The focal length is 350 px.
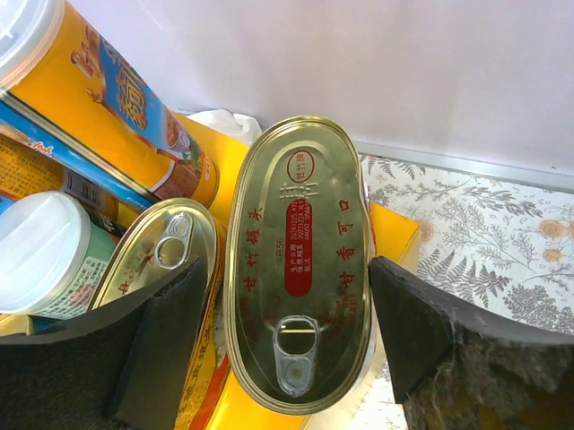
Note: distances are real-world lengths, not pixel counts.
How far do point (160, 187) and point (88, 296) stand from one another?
0.232 feet

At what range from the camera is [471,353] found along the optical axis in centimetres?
6.7

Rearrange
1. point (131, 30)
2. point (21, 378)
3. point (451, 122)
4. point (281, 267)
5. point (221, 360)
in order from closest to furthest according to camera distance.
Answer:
point (21, 378)
point (281, 267)
point (221, 360)
point (451, 122)
point (131, 30)

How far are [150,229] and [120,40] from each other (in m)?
0.584

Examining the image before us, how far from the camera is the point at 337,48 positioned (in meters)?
0.459

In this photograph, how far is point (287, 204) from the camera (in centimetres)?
17.3

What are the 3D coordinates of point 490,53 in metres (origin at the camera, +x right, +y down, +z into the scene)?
(0.222, -0.184, 0.385)

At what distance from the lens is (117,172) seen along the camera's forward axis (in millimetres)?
180

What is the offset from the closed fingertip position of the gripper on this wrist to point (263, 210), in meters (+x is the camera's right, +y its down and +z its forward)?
(-0.013, -0.023, 0.026)

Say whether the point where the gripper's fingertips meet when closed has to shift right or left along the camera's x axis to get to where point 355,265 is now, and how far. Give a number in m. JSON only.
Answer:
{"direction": "right", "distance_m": 0.028}

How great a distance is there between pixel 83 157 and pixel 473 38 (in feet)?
1.313

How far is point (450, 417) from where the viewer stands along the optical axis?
0.077 m

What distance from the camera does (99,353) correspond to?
0.221 ft

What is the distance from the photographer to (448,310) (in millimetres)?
86

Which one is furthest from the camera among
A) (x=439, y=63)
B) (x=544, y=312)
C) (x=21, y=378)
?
(x=544, y=312)

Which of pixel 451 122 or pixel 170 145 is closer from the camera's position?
pixel 170 145

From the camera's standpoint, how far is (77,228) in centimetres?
18.0

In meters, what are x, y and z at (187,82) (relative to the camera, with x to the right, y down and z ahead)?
(-0.198, -0.264, 0.676)

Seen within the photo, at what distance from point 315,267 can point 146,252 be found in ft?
0.332

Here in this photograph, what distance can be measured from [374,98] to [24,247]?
474mm

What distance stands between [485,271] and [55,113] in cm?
52.7

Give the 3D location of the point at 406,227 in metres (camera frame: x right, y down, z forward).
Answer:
(0.066, 0.005, 0.200)

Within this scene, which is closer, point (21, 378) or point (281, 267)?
point (21, 378)

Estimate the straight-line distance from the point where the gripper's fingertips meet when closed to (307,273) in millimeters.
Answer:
11

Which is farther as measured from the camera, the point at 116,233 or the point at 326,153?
the point at 116,233

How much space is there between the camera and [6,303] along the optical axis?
0.175 metres

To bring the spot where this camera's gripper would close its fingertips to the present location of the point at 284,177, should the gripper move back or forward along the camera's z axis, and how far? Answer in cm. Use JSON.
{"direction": "forward", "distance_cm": 3.0}
